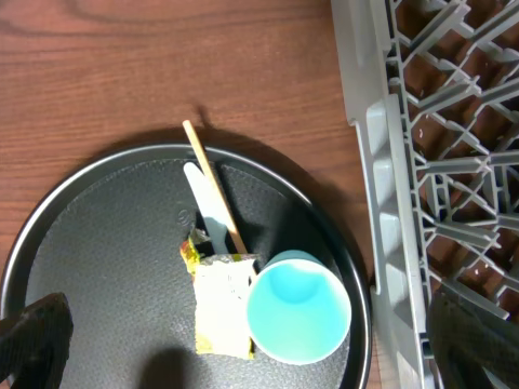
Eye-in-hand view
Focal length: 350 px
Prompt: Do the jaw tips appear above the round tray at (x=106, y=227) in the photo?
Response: No.

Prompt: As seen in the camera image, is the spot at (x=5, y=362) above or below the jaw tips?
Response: In the camera image, the spot at (x=5, y=362) is below the jaw tips.

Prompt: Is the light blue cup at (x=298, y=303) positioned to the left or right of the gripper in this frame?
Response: Right, I think.

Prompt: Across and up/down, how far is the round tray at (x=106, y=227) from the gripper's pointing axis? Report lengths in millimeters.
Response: Shift 144 mm left and 106 mm down.

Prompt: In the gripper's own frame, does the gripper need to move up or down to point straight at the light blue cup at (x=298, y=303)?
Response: It's down in the gripper's frame.

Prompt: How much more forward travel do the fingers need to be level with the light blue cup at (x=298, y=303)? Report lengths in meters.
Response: 0.177 m along the approach axis.

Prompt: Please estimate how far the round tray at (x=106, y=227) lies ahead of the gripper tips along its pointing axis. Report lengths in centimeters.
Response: Roughly 23.2 cm.

